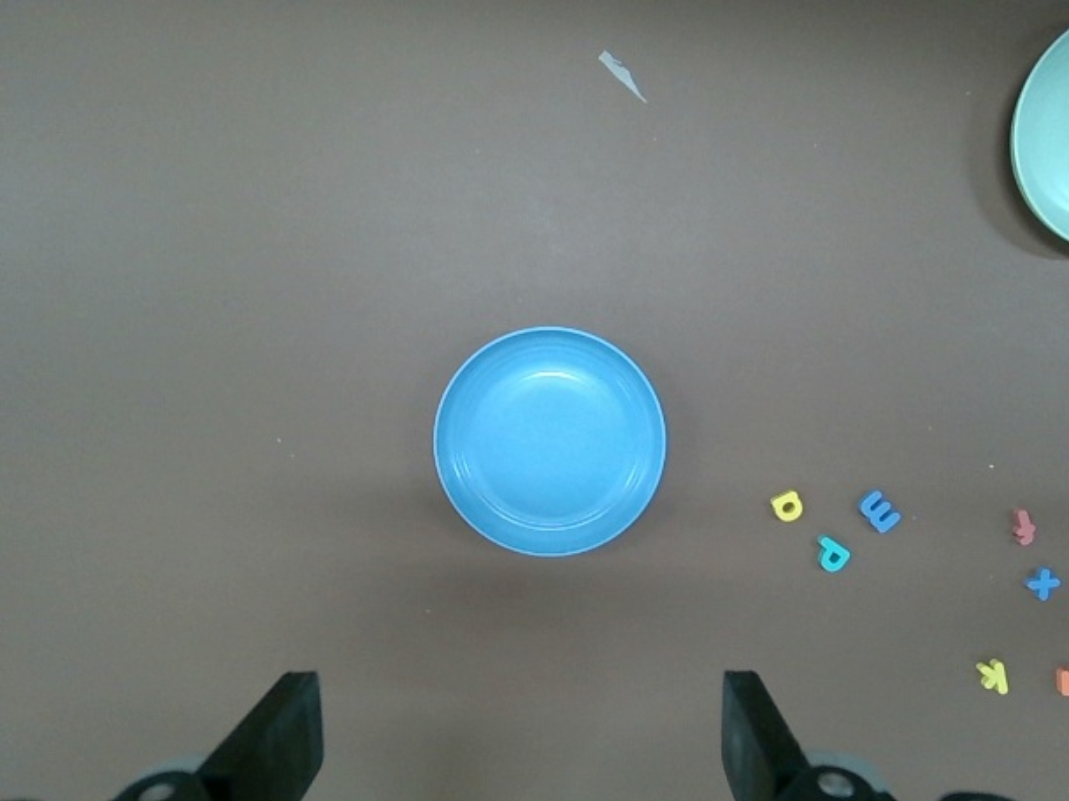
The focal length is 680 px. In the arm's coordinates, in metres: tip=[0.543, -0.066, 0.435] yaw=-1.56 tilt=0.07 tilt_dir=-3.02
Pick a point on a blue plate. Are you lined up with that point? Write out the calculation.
Blue plate: pixel (550, 441)
Where the gripper would land: (551, 422)
Offset right in the picture ≈ -0.001 m
Offset up in the picture ≈ -0.018 m
Picture right, in the arm's axes = (cos(yaw), sin(yaw)) = (cos(-1.56), sin(-1.56)) = (0.011, -1.000)
Picture up, in the arm's axes = (-sin(yaw), cos(yaw)) = (1.000, 0.011)
Move = offset right * picture right + offset up * picture up = -0.001 * (0.011, -1.000) + (-0.018) * (1.000, 0.011) = (-0.018, 0.001) m
New position = tip + move = (0.543, -0.066) + (-0.018, 0.001) = (0.525, -0.065) m
Length of the move = sqrt((-0.018)^2 + 0.001^2) = 0.018 m
Lined up (within 0.02 m)? 0.018 < 0.02, so yes
